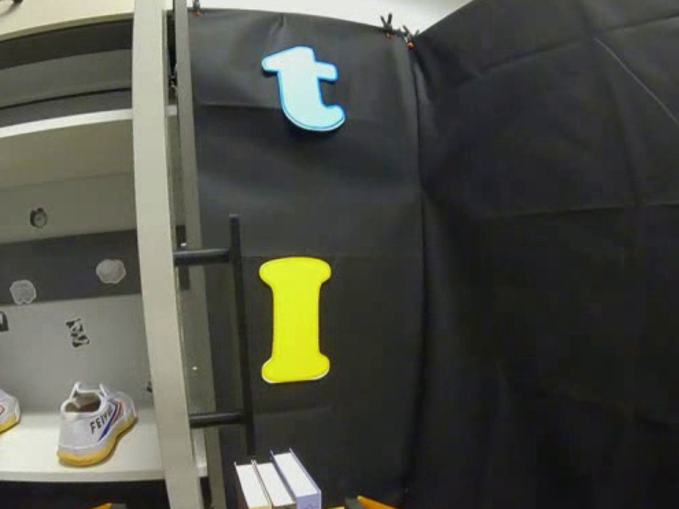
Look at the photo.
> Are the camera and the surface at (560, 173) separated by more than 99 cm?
No
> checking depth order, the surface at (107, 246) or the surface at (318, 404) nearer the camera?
That would be the surface at (107, 246).
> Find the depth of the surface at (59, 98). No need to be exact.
Depth: 62 cm.
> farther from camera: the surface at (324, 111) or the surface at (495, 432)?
I'd go with the surface at (324, 111).
